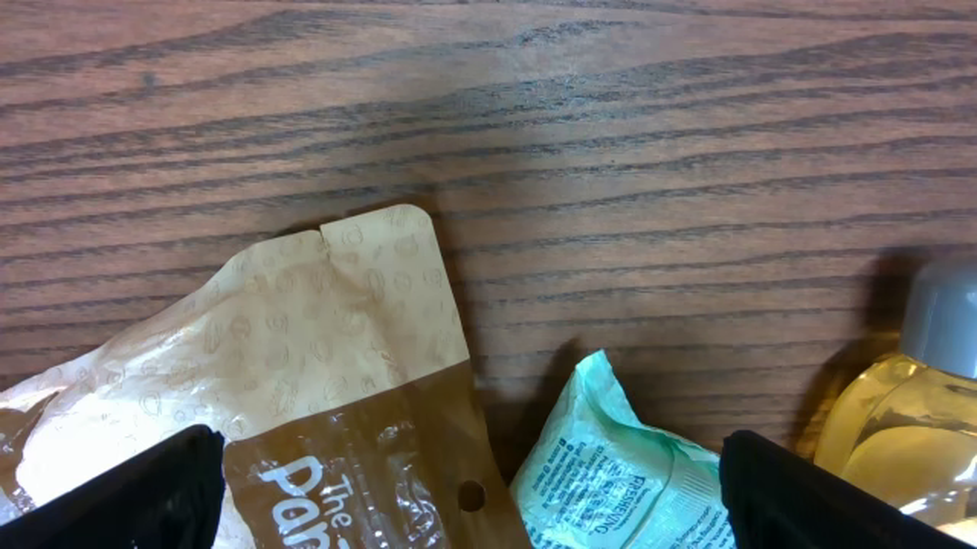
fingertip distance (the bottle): 4.3 inches
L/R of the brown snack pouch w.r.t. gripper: left
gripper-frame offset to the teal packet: right 1.3 inches, down 1.1 inches, forward 0.7 inches
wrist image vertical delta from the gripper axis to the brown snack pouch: up 0.2 inches
